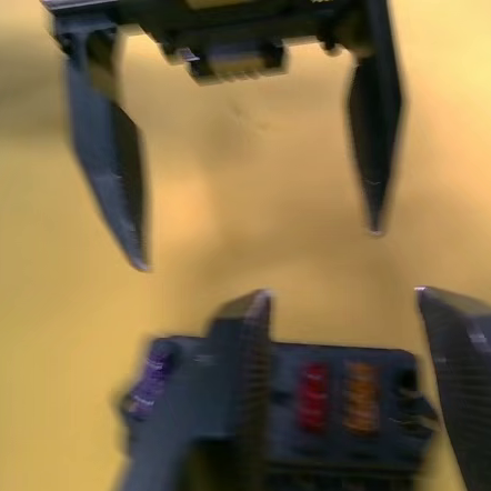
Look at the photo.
The depth of the red fuse @ 312,404 is 5 inches.
